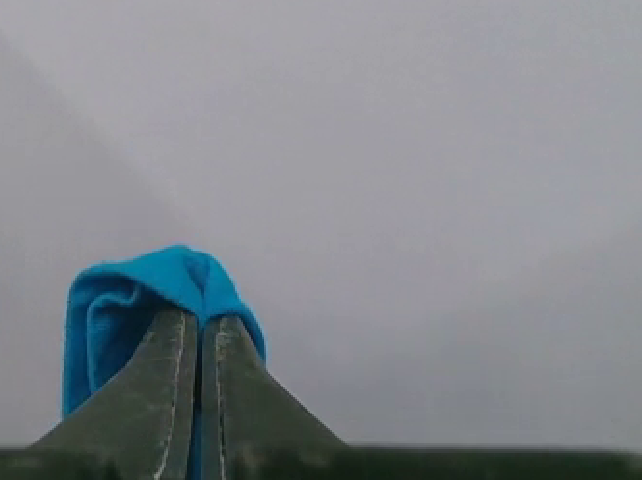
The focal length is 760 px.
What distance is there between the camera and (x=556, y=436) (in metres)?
0.54

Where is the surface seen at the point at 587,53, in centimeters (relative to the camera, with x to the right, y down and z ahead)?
(14.8, -10.6, 44.9)

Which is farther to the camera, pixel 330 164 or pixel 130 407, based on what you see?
pixel 330 164

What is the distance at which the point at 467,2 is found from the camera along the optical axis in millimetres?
460

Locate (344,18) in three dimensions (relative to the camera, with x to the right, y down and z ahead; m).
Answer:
(0.014, -0.142, 0.488)

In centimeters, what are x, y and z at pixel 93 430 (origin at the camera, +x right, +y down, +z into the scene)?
(-2.5, 2.1, 8.1)

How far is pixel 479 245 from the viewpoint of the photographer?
51.3 centimetres

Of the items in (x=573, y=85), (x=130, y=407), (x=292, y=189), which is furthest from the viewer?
(x=292, y=189)

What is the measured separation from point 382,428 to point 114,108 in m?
0.32

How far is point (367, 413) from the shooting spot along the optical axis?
1.943ft

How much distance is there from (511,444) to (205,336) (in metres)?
0.48

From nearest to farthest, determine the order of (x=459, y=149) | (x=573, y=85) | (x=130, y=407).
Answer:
(x=130, y=407)
(x=573, y=85)
(x=459, y=149)

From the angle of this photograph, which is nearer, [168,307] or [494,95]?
[168,307]

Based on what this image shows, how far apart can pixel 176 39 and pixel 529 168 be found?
0.26m

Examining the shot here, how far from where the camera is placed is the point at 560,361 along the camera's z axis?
52.3 cm

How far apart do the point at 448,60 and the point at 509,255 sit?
0.13 meters

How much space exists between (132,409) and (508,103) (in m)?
0.42

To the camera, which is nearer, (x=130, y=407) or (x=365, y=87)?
(x=130, y=407)

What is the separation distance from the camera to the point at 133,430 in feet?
0.27

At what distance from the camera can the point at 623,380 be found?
0.51 meters

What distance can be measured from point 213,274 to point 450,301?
0.40 m

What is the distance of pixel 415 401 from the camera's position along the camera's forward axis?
57.4 centimetres

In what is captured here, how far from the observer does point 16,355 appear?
2.352 ft
